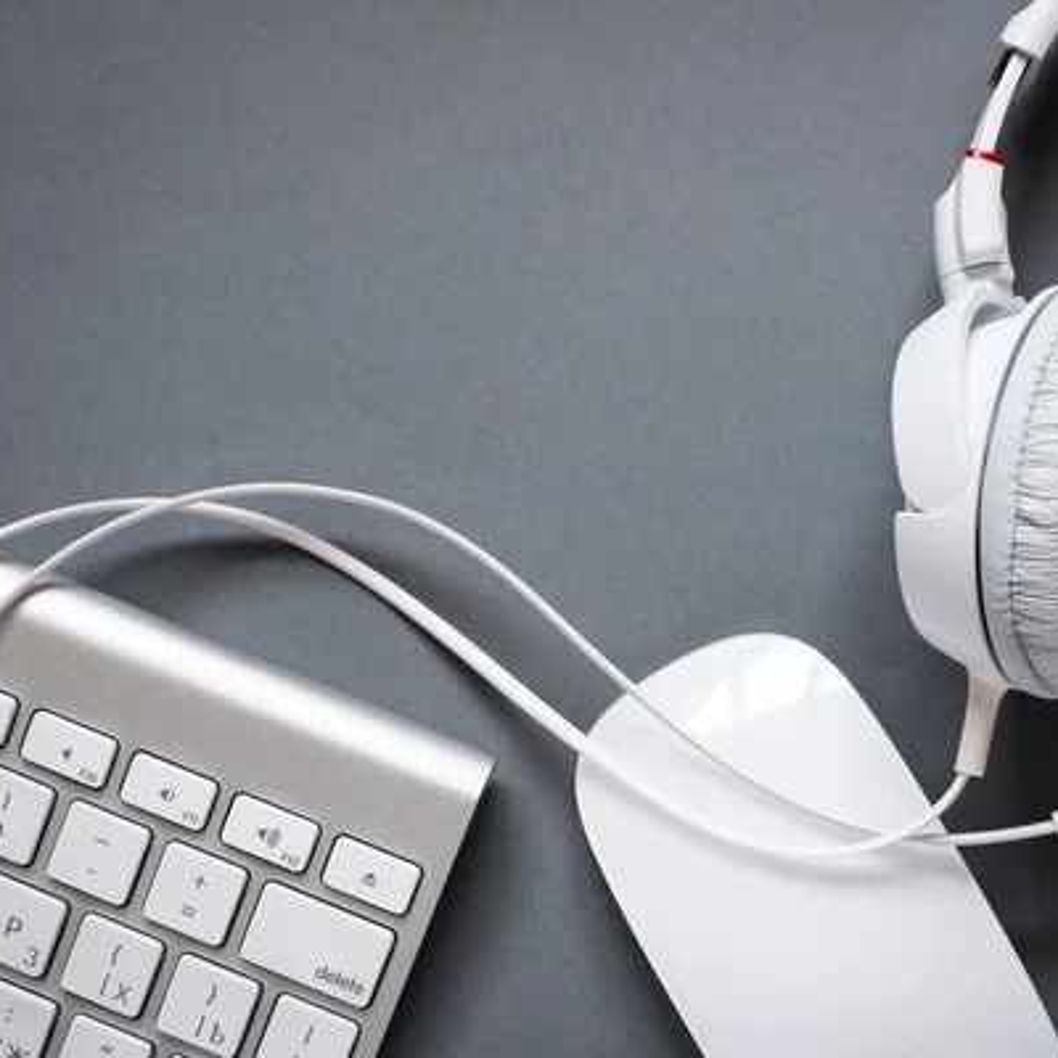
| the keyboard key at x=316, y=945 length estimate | 1.0 inches |
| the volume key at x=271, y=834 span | 0.6 inches |
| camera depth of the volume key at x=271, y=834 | 14.9 inches |
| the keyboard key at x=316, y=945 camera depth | 14.9 inches |
